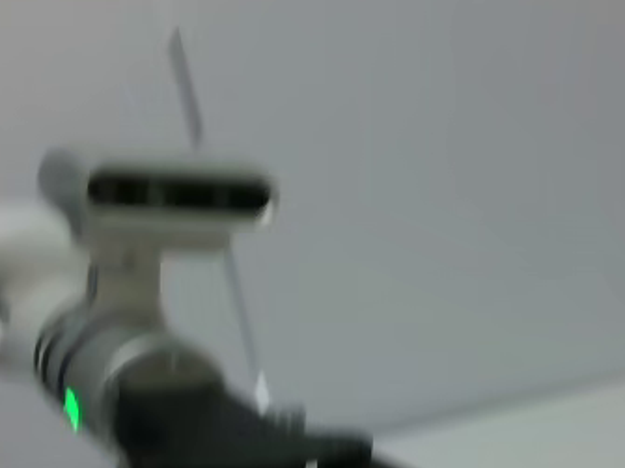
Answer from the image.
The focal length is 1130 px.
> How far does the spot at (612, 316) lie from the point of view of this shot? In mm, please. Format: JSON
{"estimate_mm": 895}
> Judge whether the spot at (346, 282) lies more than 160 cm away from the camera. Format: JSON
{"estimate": false}
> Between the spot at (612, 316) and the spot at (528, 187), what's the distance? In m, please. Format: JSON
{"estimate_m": 0.128}
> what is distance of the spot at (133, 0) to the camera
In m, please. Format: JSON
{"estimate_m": 0.815}
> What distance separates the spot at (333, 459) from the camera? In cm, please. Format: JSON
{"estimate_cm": 43.0}
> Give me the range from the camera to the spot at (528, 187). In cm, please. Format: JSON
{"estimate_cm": 87.2}
